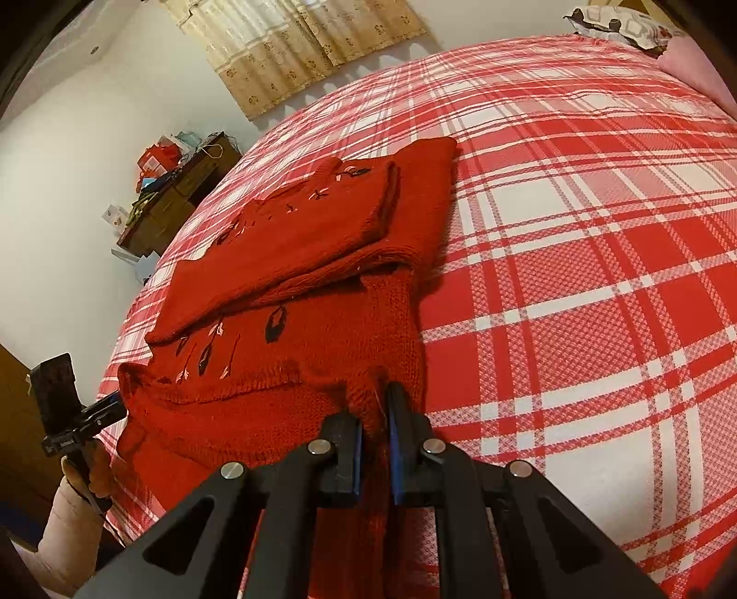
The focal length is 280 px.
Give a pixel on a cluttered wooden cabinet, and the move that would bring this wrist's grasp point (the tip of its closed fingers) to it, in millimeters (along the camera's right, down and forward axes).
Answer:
(180,194), offset (-1340, -900, 1386)

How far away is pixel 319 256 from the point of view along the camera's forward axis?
179 millimetres

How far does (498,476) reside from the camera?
65mm

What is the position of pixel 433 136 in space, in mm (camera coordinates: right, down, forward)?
(67, -196, 257)

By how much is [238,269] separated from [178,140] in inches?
102.87

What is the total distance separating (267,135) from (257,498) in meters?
1.30

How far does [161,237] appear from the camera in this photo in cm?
146.6

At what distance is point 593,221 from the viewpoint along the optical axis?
11.6 centimetres

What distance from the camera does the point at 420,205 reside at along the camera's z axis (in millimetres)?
171

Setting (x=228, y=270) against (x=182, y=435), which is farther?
(x=228, y=270)

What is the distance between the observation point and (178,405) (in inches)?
7.86

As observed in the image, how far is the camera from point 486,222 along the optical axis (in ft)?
0.51

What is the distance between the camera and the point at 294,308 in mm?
191

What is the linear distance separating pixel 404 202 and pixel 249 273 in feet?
0.47

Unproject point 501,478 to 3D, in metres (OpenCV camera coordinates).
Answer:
(0.037, 0.045, 0.064)

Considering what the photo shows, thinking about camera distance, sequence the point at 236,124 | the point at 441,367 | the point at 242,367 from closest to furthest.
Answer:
the point at 441,367, the point at 242,367, the point at 236,124

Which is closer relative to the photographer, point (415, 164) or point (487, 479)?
point (487, 479)

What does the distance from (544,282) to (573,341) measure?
34 millimetres
